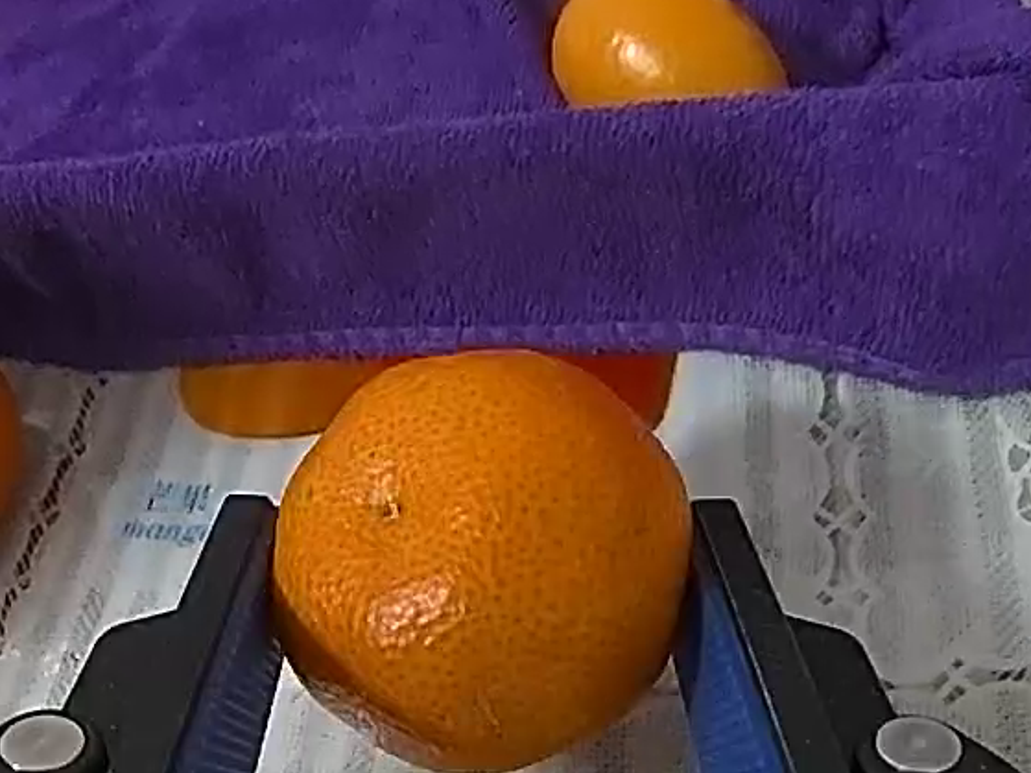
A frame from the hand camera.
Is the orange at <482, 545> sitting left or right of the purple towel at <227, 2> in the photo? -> right
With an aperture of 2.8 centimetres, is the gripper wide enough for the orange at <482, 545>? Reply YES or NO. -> NO
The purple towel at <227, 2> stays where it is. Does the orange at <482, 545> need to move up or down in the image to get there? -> up
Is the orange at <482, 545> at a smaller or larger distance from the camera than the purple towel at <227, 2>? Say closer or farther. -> closer
